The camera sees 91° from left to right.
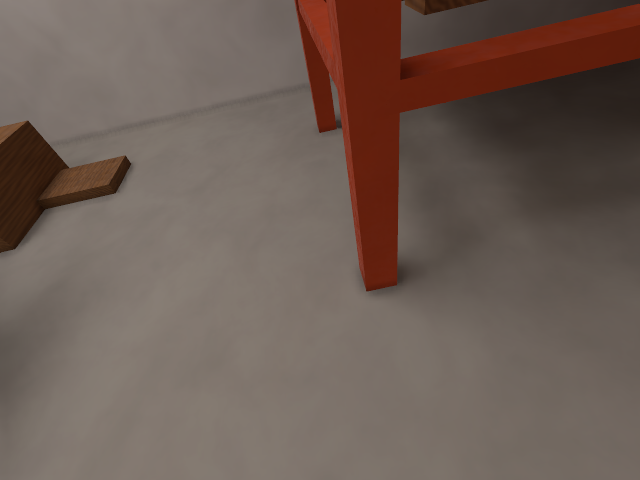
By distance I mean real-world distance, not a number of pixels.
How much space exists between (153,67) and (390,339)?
2.248 meters

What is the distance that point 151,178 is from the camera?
1.746m

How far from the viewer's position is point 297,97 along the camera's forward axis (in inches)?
85.81

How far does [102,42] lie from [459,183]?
2.243 meters

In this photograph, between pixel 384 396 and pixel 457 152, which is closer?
pixel 384 396

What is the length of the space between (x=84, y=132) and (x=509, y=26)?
3.117 metres

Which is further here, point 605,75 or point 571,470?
point 605,75

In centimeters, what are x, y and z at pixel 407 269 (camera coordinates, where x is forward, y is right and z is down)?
(104.2, 29.0, 9.8)

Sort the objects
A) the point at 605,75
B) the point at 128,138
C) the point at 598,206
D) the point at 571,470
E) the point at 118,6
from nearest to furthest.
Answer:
the point at 571,470 → the point at 598,206 → the point at 605,75 → the point at 118,6 → the point at 128,138

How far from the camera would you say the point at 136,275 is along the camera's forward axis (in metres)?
1.238

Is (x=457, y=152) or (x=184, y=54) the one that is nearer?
(x=457, y=152)

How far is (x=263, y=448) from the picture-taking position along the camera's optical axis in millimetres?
757

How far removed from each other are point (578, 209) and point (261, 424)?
123.1cm

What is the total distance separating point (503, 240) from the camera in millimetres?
1057

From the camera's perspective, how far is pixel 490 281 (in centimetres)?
96.1

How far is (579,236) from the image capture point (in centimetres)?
101.8

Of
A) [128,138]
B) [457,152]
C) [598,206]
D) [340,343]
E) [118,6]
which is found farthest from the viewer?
[128,138]

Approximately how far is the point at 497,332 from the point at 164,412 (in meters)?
0.930

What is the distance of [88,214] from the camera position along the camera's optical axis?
1601 mm

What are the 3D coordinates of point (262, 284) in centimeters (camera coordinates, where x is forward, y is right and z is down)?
(110.1, -20.1, 15.6)

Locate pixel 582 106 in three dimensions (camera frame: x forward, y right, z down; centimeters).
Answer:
(152.2, 127.1, -64.7)

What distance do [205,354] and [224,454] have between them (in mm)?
283

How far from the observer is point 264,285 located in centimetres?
109.7
